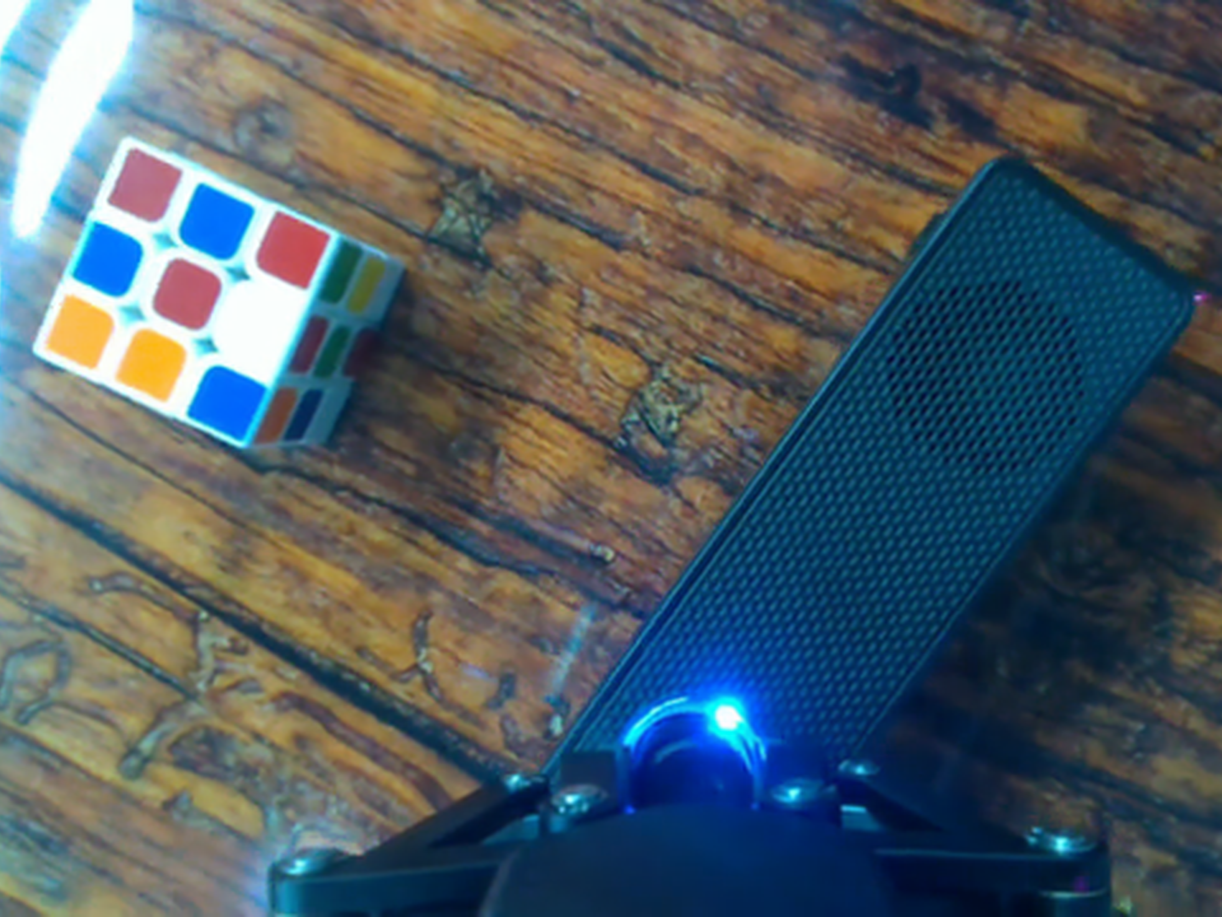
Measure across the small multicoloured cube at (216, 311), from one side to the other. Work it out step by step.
True size ≈ 5.5 cm
Opposite edges: (169, 416), (265, 202)
Apparent size = √((265 - 169)² + (416 - 202)²) = 235 px
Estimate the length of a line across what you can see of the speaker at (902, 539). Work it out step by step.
True size ≈ 5.8 cm
Opposite edges: (776, 445), (976, 595)
Apparent size = √((976 - 776)² + (595 - 445)²) = 250 px
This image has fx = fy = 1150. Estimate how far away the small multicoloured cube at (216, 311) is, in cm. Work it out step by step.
Depth = focal length · true size / apparent size = 1150 · 5.5 / 235 = 26.9 cm
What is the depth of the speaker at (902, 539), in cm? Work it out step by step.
Depth = focal length · true size / apparent size = 1150 · 5.8 / 250 = 26.7 cm
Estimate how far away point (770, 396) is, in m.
0.32
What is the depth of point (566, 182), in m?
0.32
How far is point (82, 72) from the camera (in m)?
0.32
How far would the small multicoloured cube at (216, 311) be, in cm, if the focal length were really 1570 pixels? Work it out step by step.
Depth = focal length · true size / apparent size = 1570 · 5.5 / 235 = 36.7 cm
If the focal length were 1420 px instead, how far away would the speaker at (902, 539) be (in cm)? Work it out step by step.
Depth = focal length · true size / apparent size = 1420 · 5.8 / 250 = 32.9 cm
